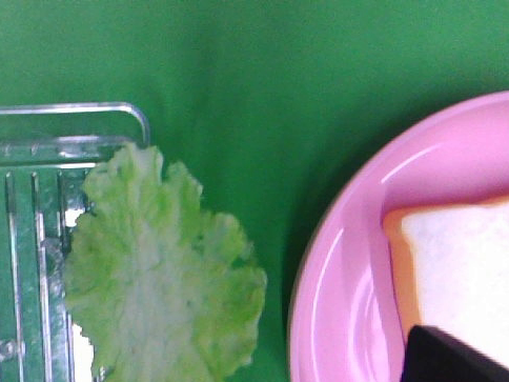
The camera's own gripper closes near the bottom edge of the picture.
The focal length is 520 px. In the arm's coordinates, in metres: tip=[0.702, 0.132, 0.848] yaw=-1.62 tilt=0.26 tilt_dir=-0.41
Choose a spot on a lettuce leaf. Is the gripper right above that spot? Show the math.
Lettuce leaf: at (165, 281)
Where the gripper would land: (183, 317)
Error right in the picture ≈ -0.004 m
Error up in the picture ≈ 0.009 m
Picture right, in the arm's axes = (cos(yaw), sin(yaw)) = (cos(-1.62), sin(-1.62)) = (-0.049, -0.999)
Picture up, in the arm's axes = (-sin(yaw), cos(yaw)) = (0.999, -0.049)
Move = error right * picture right + error up * picture up = -0.004 * (-0.049, -0.999) + 0.009 * (0.999, -0.049) = (0.009, 0.004) m
Target = tip + move = (0.702, 0.132) + (0.009, 0.004) = (0.711, 0.136) m
Length of the move = sqrt(0.009^2 + 0.004^2) = 0.010 m
Lined up (within 0.02 m)? 0.010 < 0.02, so yes
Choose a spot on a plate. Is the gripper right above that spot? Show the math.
Plate: at (471, 152)
Where the gripper would land: (183, 317)
Error right in the picture ≈ 0.134 m
Error up in the picture ≈ 0.055 m
Picture right, in the arm's axes = (cos(yaw), sin(yaw)) = (cos(-1.62), sin(-1.62)) = (-0.049, -0.999)
Picture up, in the arm's axes = (-sin(yaw), cos(yaw)) = (0.999, -0.049)
Move = error right * picture right + error up * picture up = 0.134 * (-0.049, -0.999) + 0.055 * (0.999, -0.049) = (0.048, -0.137) m
Target = tip + move = (0.702, 0.132) + (0.048, -0.137) = (0.750, -0.005) m
Length of the move = sqrt(0.048^2 + (-0.137)^2) = 0.145 m
Lined up (within 0.02 m)? 0.145 >= 0.02, so no
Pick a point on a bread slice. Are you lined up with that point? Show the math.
Bread slice: at (463, 257)
Where the gripper would land: (183, 317)
Error right in the picture ≈ 0.121 m
Error up in the picture ≈ 0.011 m
Picture right, in the arm's axes = (cos(yaw), sin(yaw)) = (cos(-1.62), sin(-1.62)) = (-0.049, -0.999)
Picture up, in the arm's axes = (-sin(yaw), cos(yaw)) = (0.999, -0.049)
Move = error right * picture right + error up * picture up = 0.121 * (-0.049, -0.999) + 0.011 * (0.999, -0.049) = (0.005, -0.121) m
Target = tip + move = (0.702, 0.132) + (0.005, -0.121) = (0.707, 0.011) m
Length of the move = sqrt(0.005^2 + (-0.121)^2) = 0.121 m
Lined up (within 0.02 m)? 0.121 >= 0.02, so no
